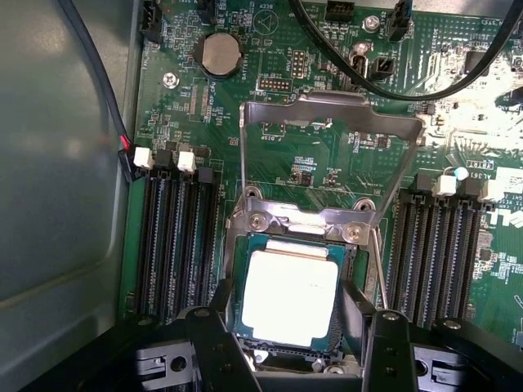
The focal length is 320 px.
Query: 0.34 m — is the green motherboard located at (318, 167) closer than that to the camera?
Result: yes
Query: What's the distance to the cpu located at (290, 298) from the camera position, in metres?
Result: about 0.139 m
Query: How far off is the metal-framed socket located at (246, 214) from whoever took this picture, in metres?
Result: about 0.154 m
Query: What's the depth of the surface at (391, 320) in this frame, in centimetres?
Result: about 9.7 cm
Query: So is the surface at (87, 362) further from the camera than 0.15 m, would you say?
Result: no
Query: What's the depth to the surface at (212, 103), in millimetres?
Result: about 159 mm
